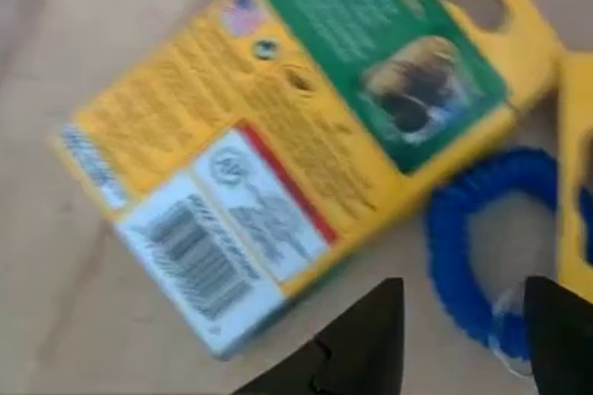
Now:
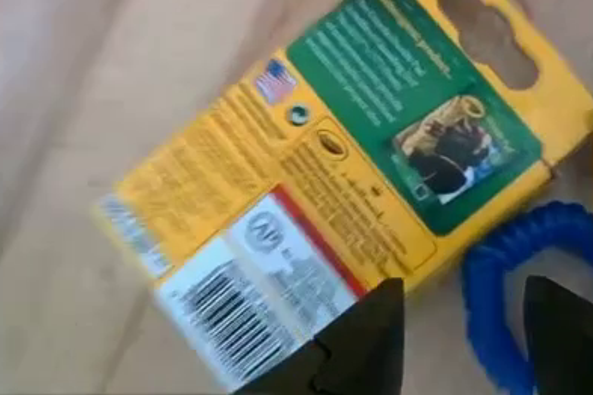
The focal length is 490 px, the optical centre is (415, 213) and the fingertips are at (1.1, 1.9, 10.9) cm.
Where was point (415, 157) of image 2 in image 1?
[383, 96]
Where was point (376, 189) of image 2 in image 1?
[343, 127]
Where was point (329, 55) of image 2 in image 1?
out of view
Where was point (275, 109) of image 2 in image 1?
[242, 42]
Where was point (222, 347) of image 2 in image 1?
[184, 279]
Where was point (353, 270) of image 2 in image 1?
[318, 207]
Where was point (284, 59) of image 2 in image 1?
out of view
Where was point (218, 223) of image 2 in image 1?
[180, 157]
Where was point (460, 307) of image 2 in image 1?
[421, 246]
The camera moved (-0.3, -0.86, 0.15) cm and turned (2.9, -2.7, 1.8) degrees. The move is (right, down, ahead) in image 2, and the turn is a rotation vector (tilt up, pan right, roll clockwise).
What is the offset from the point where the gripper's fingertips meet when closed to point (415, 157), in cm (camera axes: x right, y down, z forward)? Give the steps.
Match in image 1: (383, 96)
Lens distortion: small
With the camera's turn undone = (383, 96) rotated by (-2.9, 2.7, -1.8) degrees = (403, 123)
Parallax in y = 123 - 157 = -34 px
Pixels from centre = 123 - 213 = -90 px
Depth = (focal length × move down - pixels from centre × move ahead) / parallax = (490 × (-0.86) - (-90) × 0.15) / (-34) = (-421.4 - (-13.5)) / (-34) = -407.9 / (-34) = 12.0 cm
Right of the camera = (x - centre x) × depth / focal length = (415 - 415) × 12.0 / 490 = 0.0 cm
Down from the camera = (y - centre y) × depth / focal length = (157 - 213) × 12.0 / 490 = -1.4 cm
Offset = (right, down, depth) - fingertips = (0.0, -1.4, 12.0) - (1.1, 1.9, 10.9) = (-1.1, -3.3, 1.1) cm
Between the fingers? no
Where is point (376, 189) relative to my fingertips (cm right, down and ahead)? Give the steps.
Match in image 1: (343, 127)
Lens distortion: small
With the camera's turn undone = (343, 127) rotated by (-2.9, 2.7, -1.8) degrees = (365, 155)
Parallax in y = 155 - 189 = -34 px
Pixels from centre = 155 - 213 = -58 px
Depth = (focal length × move down - pixels from centre × move ahead) / parallax = (490 × (-0.86) - (-58) × 0.15) / (-34) = (-421.4 - (-8.7)) / (-34) = -412.7 / (-34) = 12.1 cm
Right of the camera = (x - centre x) × depth / focal length = (376 - 415) × 12.1 / 490 = -1.0 cm
Down from the camera = (y - centre y) × depth / focal length = (189 - 213) × 12.1 / 490 = -0.6 cm
Offset = (right, down, depth) - fingertips = (-1.0, -0.6, 12.1) - (1.1, 1.9, 10.9) = (-2.1, -2.5, 1.2) cm
Between the fingers? no
